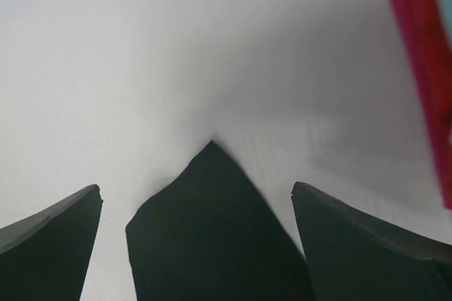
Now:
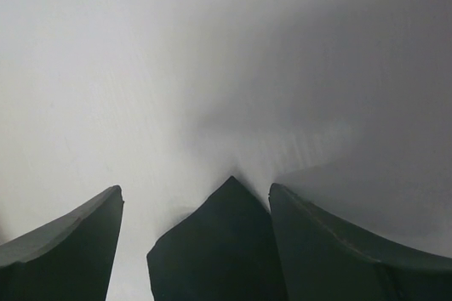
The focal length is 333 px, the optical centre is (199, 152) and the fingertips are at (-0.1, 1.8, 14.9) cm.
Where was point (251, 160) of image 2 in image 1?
[235, 133]
